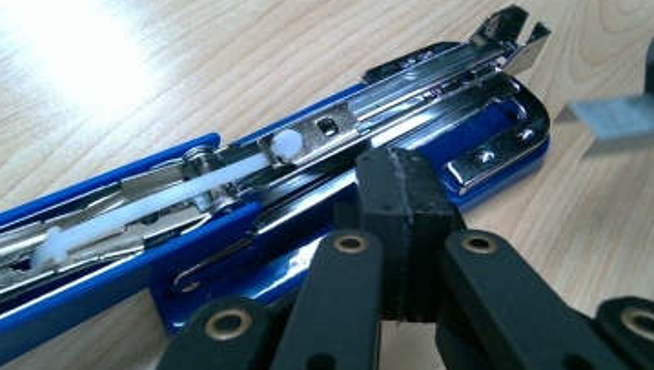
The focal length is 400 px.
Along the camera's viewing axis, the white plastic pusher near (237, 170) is ninety-five millimetres out.
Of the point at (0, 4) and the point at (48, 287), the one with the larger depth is the point at (0, 4).
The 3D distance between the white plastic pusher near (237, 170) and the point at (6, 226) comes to forty-seven millimetres.
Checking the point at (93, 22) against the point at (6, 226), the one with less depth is the point at (6, 226).
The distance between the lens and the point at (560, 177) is one hundred thirty-one millimetres.
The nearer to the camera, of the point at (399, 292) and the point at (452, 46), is the point at (399, 292).
